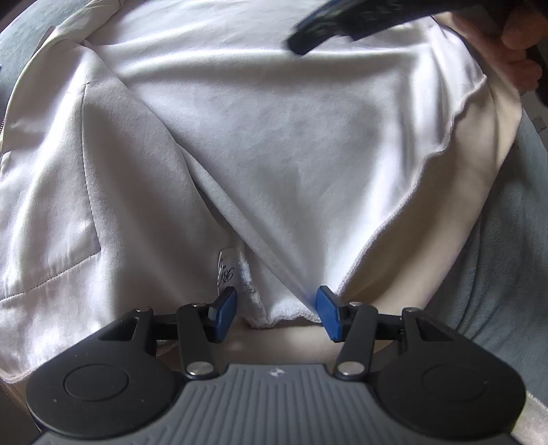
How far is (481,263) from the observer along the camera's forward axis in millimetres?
211

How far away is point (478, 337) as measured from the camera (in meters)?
0.205

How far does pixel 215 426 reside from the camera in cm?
4.1

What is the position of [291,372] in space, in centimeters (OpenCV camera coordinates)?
(0.4, 3.6, 5.9)

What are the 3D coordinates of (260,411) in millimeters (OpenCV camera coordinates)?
(-3, 39, 45)

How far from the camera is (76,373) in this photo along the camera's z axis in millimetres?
45

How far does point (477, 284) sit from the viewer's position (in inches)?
8.23

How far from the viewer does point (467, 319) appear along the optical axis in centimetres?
21.1

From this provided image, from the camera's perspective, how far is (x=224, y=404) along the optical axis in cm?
4.7

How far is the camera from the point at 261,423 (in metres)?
0.042

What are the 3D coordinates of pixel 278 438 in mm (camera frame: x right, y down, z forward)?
(1, 40, 38)

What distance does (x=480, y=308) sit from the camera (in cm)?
20.8
